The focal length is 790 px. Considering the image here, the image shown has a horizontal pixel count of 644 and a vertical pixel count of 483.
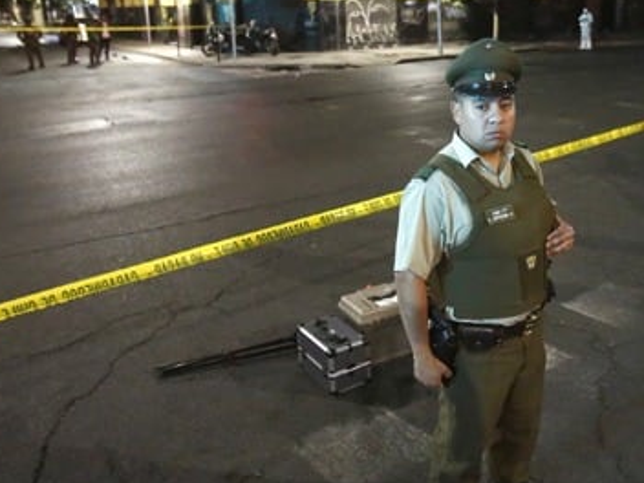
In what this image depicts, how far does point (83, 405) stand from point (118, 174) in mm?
5650

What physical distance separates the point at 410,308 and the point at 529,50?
1225 inches

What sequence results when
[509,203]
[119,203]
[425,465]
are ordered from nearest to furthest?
[509,203], [425,465], [119,203]

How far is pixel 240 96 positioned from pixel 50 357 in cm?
1351

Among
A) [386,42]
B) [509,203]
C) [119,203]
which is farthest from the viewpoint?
[386,42]

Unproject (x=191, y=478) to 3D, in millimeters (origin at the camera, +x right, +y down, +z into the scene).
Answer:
(-565, 1042, 3632)

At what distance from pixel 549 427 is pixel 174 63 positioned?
2702 cm

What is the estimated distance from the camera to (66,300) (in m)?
5.68

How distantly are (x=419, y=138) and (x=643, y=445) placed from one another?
8.06m

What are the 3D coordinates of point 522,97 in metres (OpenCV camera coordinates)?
(3.97, -2.85, 15.28)

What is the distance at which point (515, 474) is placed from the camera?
10.1 feet

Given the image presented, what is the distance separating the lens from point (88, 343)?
5066 millimetres

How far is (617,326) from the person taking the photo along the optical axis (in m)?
4.91

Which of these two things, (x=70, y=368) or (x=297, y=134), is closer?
(x=70, y=368)

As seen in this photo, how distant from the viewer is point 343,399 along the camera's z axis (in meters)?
4.21

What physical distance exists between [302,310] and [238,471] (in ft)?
5.99

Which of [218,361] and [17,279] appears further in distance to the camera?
[17,279]

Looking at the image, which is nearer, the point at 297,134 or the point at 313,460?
the point at 313,460

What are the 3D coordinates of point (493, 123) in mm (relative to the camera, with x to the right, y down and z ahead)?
(569, -393, 2574)

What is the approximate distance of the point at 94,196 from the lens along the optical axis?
8.61 meters

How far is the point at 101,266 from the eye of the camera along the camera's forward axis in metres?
6.40

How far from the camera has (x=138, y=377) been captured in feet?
15.1

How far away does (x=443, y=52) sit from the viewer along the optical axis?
99.8ft
